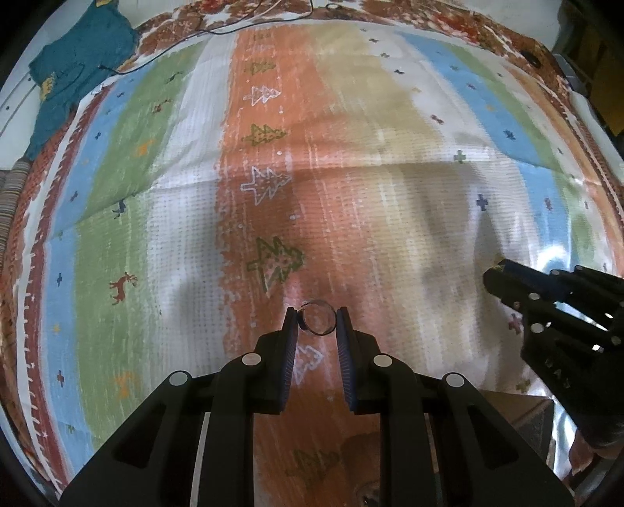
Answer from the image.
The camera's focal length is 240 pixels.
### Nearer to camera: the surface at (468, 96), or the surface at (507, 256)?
the surface at (507, 256)

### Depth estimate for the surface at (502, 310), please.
around 15.7 cm

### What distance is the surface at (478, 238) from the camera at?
around 17.6 cm

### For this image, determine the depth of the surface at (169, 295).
around 15.4 cm

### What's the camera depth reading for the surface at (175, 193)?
around 17.9 cm

